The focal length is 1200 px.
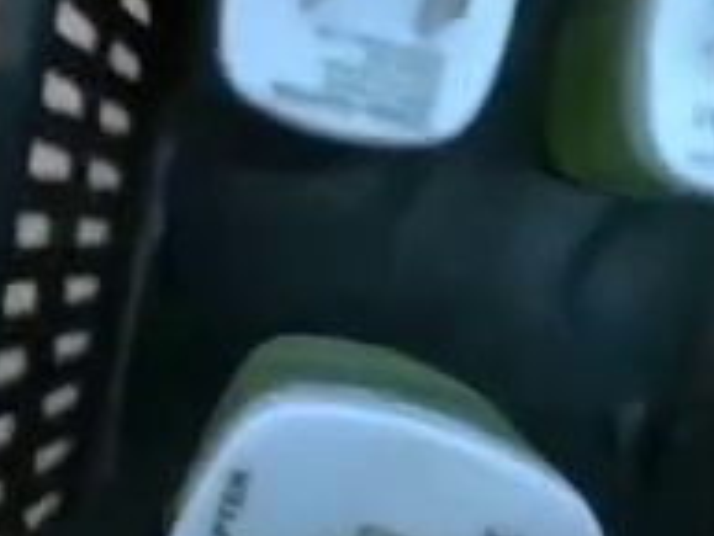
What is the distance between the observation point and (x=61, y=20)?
115 mm

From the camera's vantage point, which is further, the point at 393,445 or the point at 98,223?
the point at 98,223

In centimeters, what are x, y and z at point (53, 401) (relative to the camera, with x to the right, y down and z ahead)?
(-3.5, 1.5, 13.4)

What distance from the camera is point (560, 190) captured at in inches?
6.62

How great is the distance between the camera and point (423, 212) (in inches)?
6.51

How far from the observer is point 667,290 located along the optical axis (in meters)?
0.17

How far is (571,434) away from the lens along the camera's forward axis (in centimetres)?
17.0

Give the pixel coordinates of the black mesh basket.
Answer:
[20,268]

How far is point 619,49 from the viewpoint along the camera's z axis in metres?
0.14

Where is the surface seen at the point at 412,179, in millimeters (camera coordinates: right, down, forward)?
(7, -12, 165)

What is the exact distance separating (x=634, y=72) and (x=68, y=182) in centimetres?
6.2

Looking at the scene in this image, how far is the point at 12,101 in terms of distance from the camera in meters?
0.11

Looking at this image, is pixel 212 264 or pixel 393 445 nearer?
pixel 393 445

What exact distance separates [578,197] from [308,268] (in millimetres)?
38

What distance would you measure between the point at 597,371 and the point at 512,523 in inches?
3.62

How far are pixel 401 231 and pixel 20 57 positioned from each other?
0.07 metres

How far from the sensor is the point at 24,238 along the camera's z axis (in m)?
0.11
